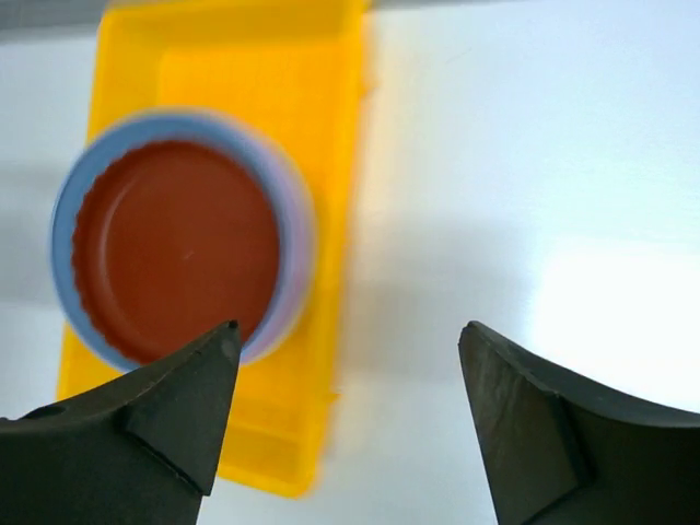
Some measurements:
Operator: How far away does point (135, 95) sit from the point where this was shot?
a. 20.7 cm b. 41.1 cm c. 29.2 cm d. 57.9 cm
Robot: b
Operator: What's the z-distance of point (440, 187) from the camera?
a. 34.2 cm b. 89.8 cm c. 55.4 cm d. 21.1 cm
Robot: a
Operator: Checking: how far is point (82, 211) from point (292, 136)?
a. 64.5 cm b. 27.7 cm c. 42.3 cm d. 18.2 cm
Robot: d
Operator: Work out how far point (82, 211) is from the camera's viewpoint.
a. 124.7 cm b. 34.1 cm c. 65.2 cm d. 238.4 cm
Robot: b
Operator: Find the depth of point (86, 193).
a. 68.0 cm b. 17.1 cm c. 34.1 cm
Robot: c
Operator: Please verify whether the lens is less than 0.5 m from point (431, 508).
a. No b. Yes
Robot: b
